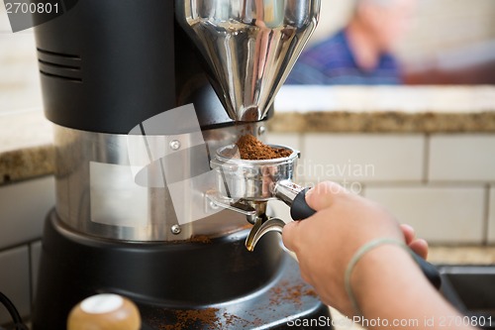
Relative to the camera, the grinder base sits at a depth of 842 mm.
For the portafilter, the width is 83 mm.
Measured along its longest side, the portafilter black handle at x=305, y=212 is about 138 mm.
